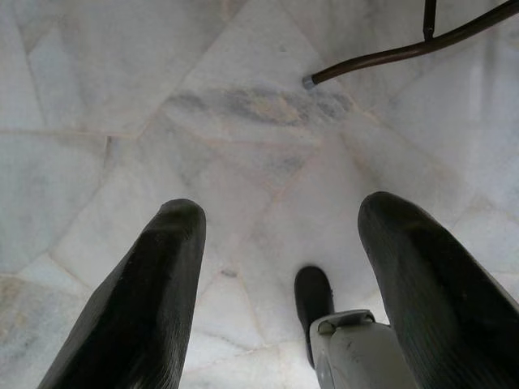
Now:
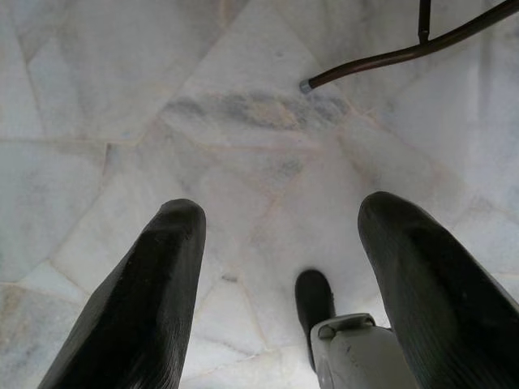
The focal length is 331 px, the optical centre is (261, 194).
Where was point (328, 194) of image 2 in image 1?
[328, 190]
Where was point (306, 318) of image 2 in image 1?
[305, 315]
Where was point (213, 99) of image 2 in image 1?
[215, 93]
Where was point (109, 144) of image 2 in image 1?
[109, 137]
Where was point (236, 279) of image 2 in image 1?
[235, 275]
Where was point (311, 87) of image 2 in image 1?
[314, 82]
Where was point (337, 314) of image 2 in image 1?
[336, 310]
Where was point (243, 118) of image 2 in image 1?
[245, 113]
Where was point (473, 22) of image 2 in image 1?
[479, 20]
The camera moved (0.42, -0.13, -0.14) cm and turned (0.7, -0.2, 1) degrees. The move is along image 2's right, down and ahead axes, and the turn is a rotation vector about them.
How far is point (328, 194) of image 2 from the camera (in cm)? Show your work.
Same point in image 1: (328, 190)
Lens distortion: small
Without the rotation = (328, 190) rotated by (-0.7, 0.2, -1) degrees = (329, 193)
Parallax in x = 329 - 328 = 1 px, too small to triangulate
Depth by eye ≈ 66.4 cm
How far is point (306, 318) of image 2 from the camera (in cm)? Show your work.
Same point in image 1: (305, 315)
Lens distortion: small
Without the rotation = (305, 315) rotated by (-0.7, 0.2, -1) degrees = (309, 319)
Parallax in x = 309 - 306 = 3 px, too small to triangulate
Depth by eye ≈ 60.0 cm
